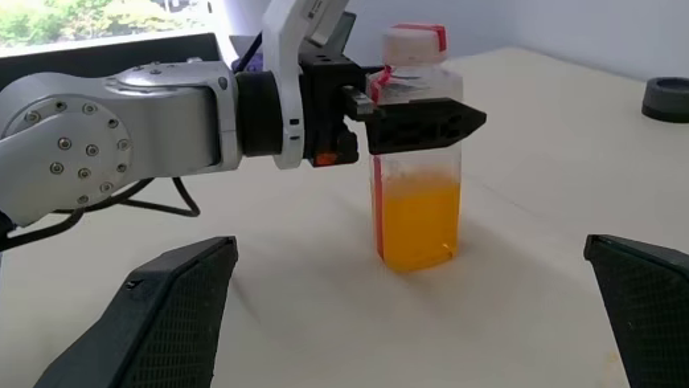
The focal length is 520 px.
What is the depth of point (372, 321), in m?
0.315
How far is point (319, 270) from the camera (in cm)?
36.1
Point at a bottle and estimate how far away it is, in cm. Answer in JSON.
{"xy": [417, 183], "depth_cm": 32.4}
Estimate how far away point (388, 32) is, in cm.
28.8
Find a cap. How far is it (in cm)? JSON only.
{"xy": [411, 44], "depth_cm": 28.2}
